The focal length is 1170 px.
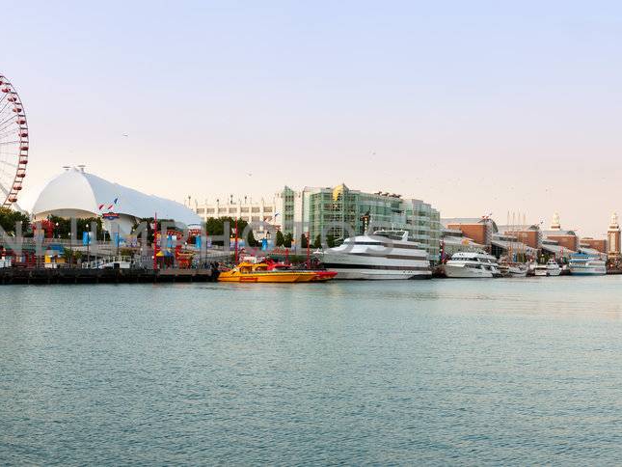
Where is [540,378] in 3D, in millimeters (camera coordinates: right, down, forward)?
(6993, 4474, 37104)

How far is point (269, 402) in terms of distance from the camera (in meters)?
31.0

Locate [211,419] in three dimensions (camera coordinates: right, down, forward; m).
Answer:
(-2.40, 4.47, 28.04)

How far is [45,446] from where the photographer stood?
24.4 m

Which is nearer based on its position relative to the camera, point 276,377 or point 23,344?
point 276,377

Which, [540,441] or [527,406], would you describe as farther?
[527,406]

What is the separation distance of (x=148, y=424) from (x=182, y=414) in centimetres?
157

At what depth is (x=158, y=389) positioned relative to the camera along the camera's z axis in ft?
108

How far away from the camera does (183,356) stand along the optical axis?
41785 mm

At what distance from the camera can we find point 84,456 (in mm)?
23379

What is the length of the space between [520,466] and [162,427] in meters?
8.10

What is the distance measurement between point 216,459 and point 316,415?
19.9 ft

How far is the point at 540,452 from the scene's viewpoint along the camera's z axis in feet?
82.3

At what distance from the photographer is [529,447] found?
2554 centimetres

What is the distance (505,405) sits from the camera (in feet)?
102

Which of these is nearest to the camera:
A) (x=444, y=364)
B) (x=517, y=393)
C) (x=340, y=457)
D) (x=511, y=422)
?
(x=340, y=457)

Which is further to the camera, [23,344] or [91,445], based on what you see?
[23,344]

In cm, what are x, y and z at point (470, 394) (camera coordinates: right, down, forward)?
(437, 447, 3329)

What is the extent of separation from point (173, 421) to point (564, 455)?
8908 mm

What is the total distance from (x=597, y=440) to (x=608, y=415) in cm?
359

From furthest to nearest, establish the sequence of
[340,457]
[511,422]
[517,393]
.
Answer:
[517,393], [511,422], [340,457]

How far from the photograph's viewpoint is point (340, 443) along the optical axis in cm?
2560

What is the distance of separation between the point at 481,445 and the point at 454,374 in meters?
12.3
